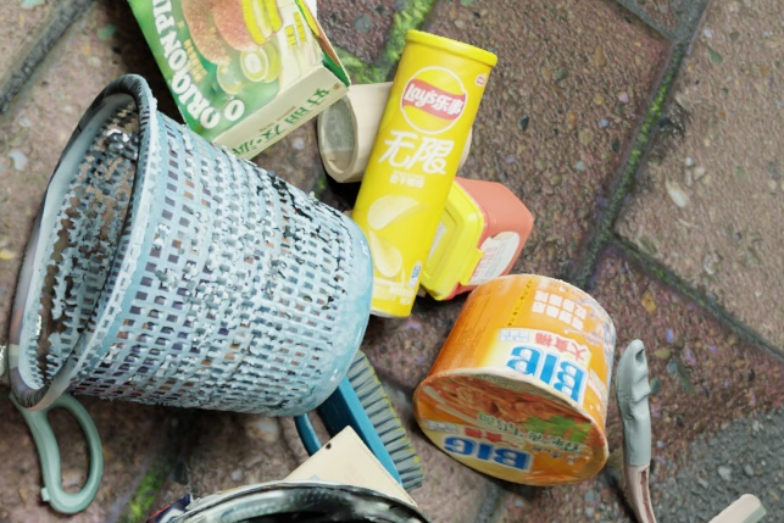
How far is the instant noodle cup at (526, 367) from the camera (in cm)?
87.6
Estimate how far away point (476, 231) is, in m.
0.879
